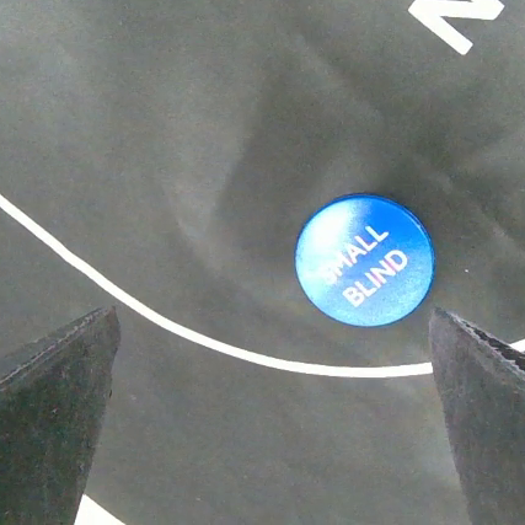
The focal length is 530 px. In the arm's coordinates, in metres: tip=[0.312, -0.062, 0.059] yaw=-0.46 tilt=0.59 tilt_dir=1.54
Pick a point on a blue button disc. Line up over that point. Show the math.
Blue button disc: at (364, 257)
Spot straight below the gripper: (312, 264)
Error right in the image ≈ 0.019 m
Error up in the image ≈ 0.005 m
Image right, in the arm's axes = (cos(yaw), sin(yaw)) = (cos(-0.46), sin(-0.46)) = (0.896, -0.444)
Image up, in the arm's axes = (-sin(yaw), cos(yaw)) = (0.444, 0.896)
Move = error right * image right + error up * image up = 0.019 * (0.896, -0.444) + 0.005 * (0.444, 0.896) = (0.019, -0.004) m
Target = tip + move = (0.312, -0.062) + (0.019, -0.004) = (0.331, -0.066) m
Length of the move = sqrt(0.019^2 + (-0.004)^2) = 0.019 m
Already lined up (within 0.02 m)? 0.019 < 0.02, so yes
